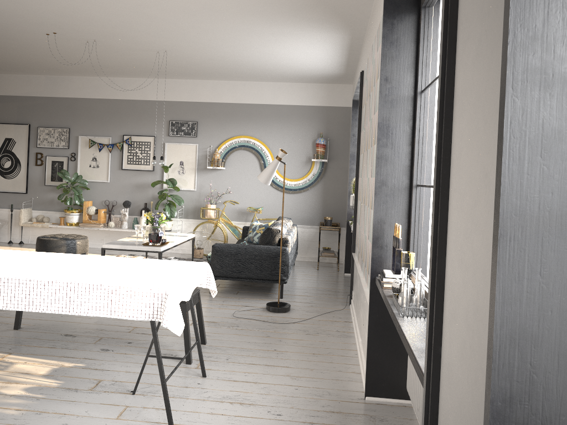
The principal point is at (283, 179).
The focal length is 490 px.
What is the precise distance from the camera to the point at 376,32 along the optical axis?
4036 mm

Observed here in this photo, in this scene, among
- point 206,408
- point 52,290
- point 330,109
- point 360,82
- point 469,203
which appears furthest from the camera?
point 330,109

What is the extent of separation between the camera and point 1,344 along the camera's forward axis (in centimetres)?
382

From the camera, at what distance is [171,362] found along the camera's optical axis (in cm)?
362

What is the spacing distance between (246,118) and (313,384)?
565 cm

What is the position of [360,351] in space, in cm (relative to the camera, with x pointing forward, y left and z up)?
(385, -61, -135)

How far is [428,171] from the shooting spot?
123 inches

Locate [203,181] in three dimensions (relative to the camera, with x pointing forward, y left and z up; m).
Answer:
(8.44, 1.38, -0.05)

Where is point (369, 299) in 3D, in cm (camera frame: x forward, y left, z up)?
(315, -55, -78)

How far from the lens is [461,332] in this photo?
1.18 metres

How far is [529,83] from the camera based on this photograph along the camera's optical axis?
33.5 inches

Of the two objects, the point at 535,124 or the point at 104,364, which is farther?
the point at 104,364

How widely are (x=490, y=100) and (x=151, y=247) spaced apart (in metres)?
5.18

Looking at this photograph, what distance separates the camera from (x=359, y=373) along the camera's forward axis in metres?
3.57

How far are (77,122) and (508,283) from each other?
8.84 meters

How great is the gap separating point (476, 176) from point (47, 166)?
8.85 metres

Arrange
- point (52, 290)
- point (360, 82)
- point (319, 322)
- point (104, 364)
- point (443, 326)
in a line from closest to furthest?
point (443, 326) → point (52, 290) → point (104, 364) → point (319, 322) → point (360, 82)

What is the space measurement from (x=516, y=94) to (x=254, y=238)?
6.35 metres

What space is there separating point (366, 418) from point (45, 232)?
7.48 meters

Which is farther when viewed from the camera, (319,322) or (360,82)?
(360,82)

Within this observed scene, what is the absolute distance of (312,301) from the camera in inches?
219

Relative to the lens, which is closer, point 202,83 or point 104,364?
point 104,364

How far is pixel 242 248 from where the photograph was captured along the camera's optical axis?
5638 millimetres
